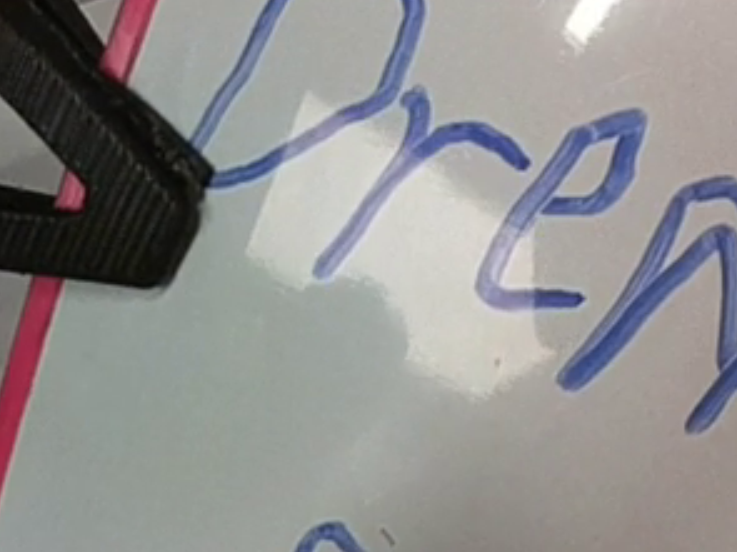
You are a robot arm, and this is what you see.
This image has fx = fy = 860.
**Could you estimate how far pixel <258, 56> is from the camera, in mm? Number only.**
121

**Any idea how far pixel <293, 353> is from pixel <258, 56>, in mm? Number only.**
43

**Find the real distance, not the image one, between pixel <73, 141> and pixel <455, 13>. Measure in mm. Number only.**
56

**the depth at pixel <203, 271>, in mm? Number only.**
124

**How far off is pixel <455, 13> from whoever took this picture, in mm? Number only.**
114

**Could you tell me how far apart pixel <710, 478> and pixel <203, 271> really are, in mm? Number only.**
77

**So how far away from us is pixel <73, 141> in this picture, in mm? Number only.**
114

